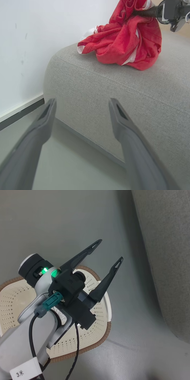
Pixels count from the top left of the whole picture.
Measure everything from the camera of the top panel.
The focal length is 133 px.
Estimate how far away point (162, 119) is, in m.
0.285
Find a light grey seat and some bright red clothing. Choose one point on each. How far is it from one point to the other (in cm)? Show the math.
Light grey seat: at (151, 89), depth ≈ 30.3 cm
Bright red clothing: at (128, 43), depth ≈ 30.2 cm
Gap in the image plane ≈ 12.0 cm
Depth gap = 30.3 − 30.2 = 0.1 cm
Distance = √(gap in the image plane² + depth gap²) = √(12.0² + 0.1²) = 12.0 cm
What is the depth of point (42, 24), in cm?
48.6
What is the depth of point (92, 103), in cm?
35.2
